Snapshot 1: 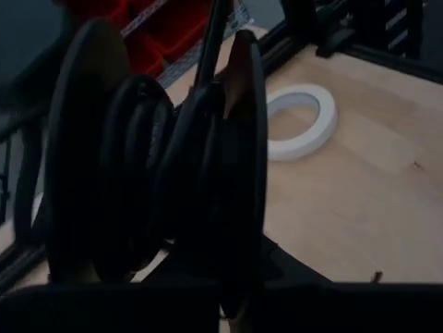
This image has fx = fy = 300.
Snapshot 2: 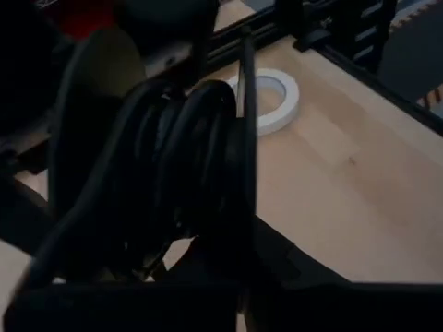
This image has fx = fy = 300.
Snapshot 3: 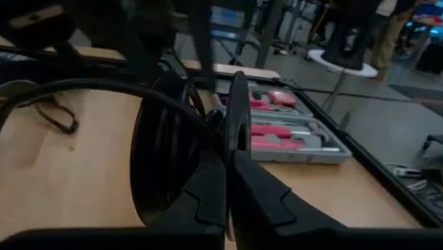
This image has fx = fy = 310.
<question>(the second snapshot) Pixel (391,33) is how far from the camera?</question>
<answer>approx. 1571 mm</answer>
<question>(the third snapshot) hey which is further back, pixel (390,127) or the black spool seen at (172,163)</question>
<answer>pixel (390,127)</answer>
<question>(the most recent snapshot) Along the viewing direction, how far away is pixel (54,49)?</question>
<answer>approx. 607 mm</answer>
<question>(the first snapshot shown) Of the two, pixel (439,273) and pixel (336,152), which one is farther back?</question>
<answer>pixel (336,152)</answer>
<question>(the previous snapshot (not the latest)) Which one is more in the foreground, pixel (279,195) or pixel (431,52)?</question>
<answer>pixel (279,195)</answer>
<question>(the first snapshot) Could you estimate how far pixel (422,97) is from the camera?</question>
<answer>approx. 336 mm</answer>
